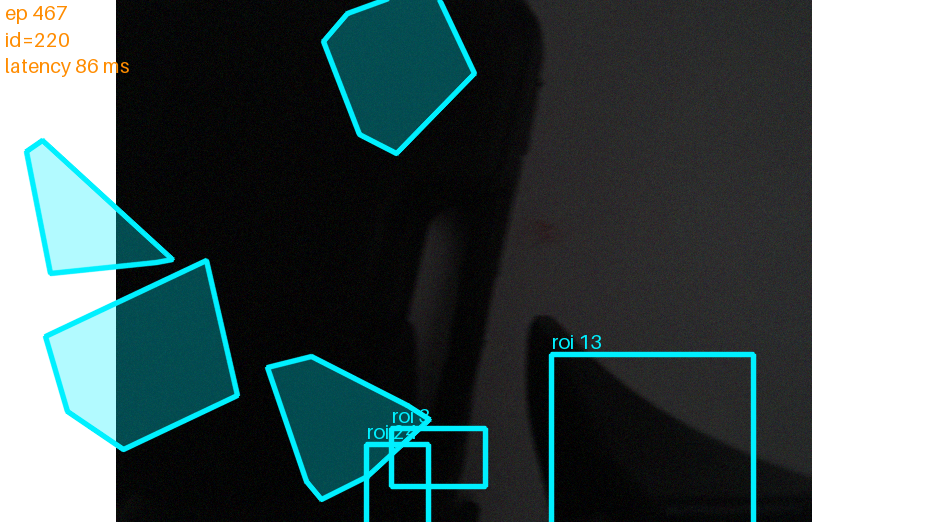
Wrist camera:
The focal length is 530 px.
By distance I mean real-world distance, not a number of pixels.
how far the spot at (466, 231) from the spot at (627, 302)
About 8.1 centimetres.
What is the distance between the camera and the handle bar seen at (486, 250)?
About 21.7 centimetres.
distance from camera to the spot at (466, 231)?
About 25.8 centimetres.
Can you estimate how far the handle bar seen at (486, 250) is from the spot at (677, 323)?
About 9.5 centimetres.
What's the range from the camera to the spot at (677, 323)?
About 24.0 centimetres.
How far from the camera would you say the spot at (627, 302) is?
About 24.4 centimetres.
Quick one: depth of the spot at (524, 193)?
About 25.6 centimetres.
